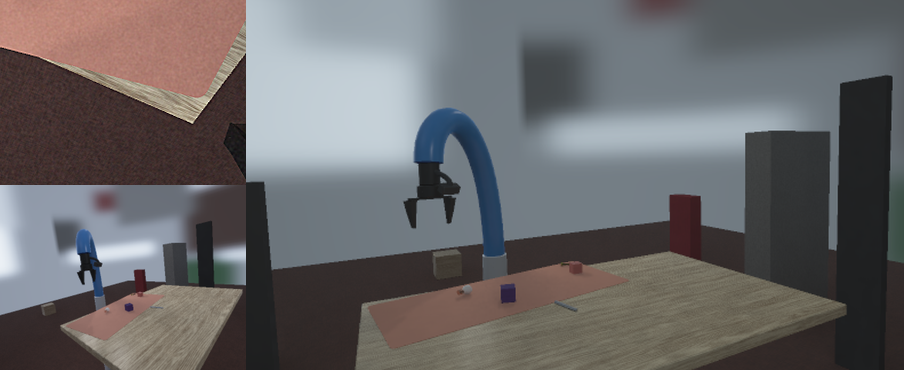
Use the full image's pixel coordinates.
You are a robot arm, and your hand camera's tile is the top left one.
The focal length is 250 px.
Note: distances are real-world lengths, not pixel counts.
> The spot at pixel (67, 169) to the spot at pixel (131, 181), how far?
roughly 38.0 cm
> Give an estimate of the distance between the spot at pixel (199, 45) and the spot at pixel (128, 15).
roughly 9.2 cm
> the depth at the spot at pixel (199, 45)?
roughly 31.2 cm
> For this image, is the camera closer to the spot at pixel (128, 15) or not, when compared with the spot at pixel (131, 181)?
yes
